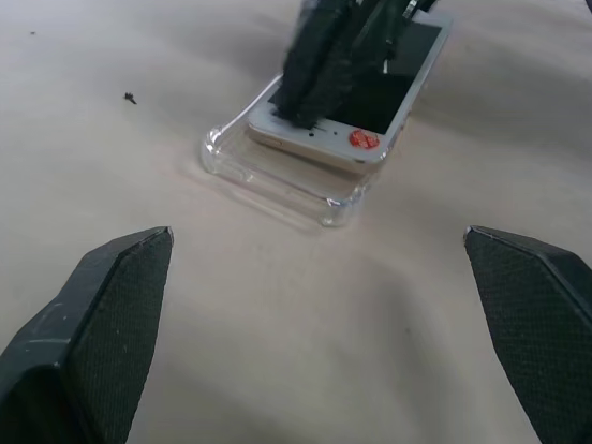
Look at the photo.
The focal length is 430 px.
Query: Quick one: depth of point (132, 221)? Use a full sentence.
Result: Along the camera's viewing axis, point (132, 221) is 128 millimeters out.
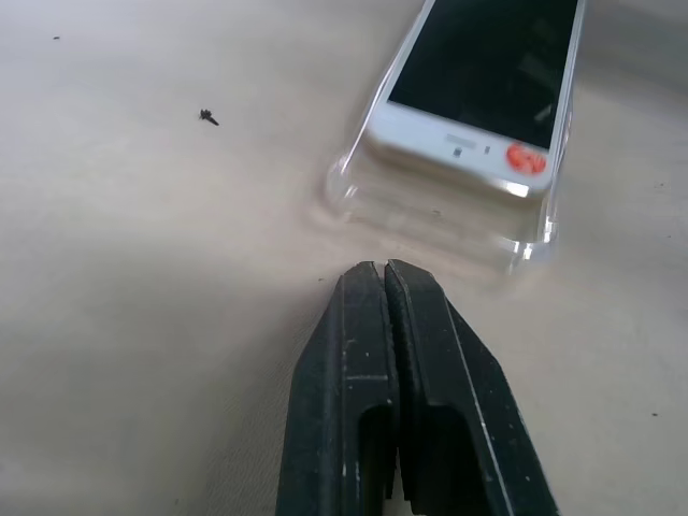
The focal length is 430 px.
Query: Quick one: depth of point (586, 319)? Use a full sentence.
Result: Along the camera's viewing axis, point (586, 319) is 102 millimeters out.
